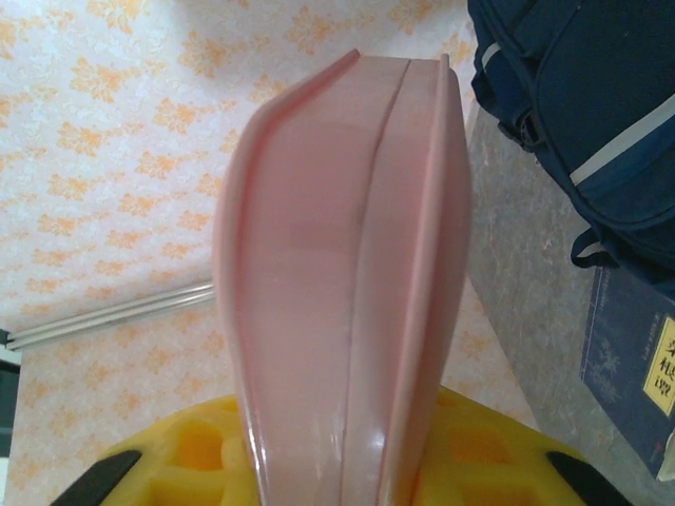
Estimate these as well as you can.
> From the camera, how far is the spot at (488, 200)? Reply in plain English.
About 25.0 in from the camera.
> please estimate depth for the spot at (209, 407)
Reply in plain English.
The camera is 3.1 in from the spot at (209, 407).
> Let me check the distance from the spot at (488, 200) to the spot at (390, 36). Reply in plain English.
Straight line: 11.1 in.
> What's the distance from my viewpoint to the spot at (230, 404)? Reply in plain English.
About 3.1 in.
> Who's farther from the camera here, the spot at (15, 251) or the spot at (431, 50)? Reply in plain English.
That would be the spot at (15, 251).
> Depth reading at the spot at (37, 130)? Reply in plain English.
About 19.3 in.
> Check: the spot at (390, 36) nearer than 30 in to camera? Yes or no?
yes
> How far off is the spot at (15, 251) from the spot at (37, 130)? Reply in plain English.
approx 10.7 in
